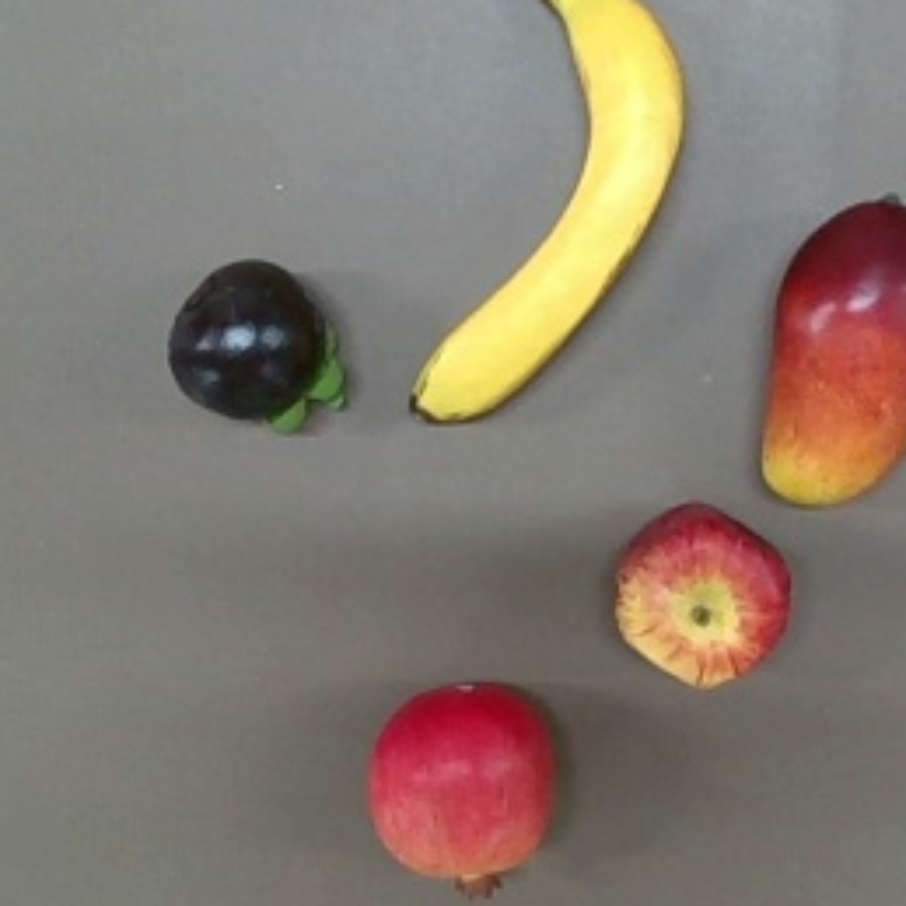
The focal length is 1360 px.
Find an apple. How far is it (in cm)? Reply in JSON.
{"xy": [704, 592], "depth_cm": 51.9}
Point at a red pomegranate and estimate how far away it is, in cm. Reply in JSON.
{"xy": [466, 785], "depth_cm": 53.3}
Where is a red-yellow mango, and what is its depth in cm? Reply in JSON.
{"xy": [858, 351], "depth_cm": 50.4}
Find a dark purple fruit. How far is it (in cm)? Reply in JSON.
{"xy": [250, 341], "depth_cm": 51.9}
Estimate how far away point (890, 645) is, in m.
0.58
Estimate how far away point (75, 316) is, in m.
0.57
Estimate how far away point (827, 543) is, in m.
0.57
